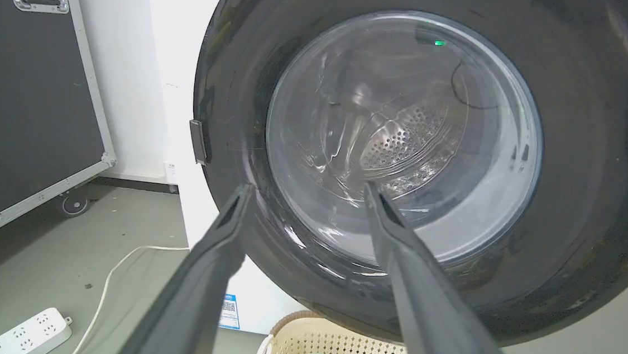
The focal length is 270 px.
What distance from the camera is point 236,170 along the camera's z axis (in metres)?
0.38

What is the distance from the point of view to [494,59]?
0.994 feet

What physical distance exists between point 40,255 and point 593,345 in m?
1.51

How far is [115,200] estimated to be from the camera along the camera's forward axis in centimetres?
107.8

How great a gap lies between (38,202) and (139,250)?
32.8 centimetres

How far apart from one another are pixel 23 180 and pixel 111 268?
0.35m

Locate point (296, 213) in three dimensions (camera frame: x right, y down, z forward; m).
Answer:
(-0.029, 0.057, 0.422)

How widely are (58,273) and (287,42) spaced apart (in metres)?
0.91

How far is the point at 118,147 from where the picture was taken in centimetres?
106.7

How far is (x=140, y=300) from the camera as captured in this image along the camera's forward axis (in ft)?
2.21

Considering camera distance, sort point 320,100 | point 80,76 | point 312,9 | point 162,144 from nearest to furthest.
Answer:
point 312,9, point 320,100, point 80,76, point 162,144

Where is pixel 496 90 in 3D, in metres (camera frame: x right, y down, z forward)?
(0.221, -0.105, 0.322)

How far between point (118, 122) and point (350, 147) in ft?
3.33

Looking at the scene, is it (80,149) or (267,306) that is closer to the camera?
(267,306)

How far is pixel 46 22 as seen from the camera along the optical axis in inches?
28.47

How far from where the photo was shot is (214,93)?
33.2 centimetres

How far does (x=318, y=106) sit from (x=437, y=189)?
219 mm

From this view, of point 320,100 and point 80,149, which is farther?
point 80,149

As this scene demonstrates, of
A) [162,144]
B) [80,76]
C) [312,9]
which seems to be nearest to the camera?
[312,9]

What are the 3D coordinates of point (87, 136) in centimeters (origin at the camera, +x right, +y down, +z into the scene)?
(-77.6, -13.9, 91.0)

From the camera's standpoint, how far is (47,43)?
0.74m

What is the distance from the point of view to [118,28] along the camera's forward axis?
2.826 feet

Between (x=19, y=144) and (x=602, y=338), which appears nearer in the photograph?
(x=602, y=338)
